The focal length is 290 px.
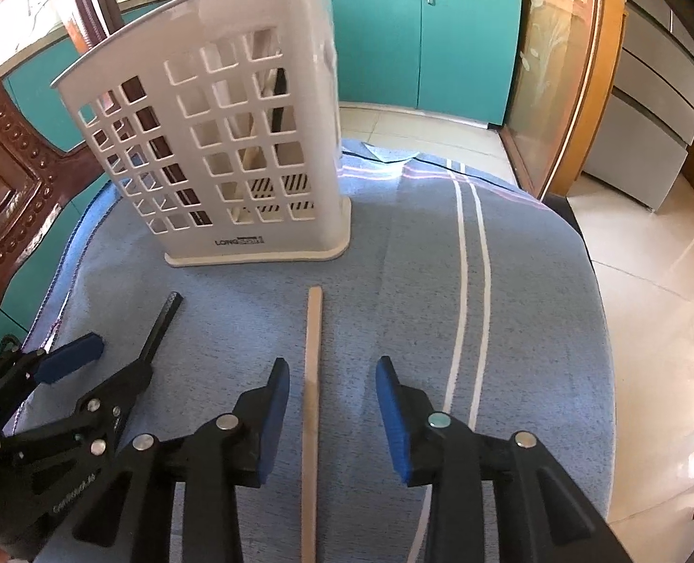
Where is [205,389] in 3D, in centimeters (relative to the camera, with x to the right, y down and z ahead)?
(-7.2, 5.5, 13.0)

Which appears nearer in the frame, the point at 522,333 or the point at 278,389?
the point at 278,389

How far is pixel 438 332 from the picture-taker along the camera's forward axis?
0.140 m

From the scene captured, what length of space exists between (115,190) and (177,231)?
0.408 ft

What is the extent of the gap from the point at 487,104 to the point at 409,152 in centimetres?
124.8

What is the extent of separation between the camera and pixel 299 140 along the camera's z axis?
113 millimetres

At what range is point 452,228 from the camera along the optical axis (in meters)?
0.175

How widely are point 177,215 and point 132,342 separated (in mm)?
85

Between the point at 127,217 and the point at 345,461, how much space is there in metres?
0.247

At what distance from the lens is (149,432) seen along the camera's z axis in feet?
0.377

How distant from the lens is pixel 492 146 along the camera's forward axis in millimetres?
1096

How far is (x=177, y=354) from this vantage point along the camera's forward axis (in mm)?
142

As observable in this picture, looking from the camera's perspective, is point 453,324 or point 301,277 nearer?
point 453,324

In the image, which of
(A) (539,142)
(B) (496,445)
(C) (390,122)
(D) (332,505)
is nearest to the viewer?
(B) (496,445)

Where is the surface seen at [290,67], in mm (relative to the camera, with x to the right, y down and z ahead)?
(-20, -79, 85)

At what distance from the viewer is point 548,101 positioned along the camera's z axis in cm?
65.8

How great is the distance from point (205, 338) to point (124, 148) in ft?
0.374

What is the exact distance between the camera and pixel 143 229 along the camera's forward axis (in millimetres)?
199

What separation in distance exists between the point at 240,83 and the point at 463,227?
0.148 metres

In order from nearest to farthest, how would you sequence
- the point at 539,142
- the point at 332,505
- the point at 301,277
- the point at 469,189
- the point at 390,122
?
1. the point at 332,505
2. the point at 301,277
3. the point at 469,189
4. the point at 539,142
5. the point at 390,122

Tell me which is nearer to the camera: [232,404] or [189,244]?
[232,404]

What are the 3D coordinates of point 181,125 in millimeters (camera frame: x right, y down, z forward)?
(-72, -70, 101)

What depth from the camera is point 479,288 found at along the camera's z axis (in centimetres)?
14.9
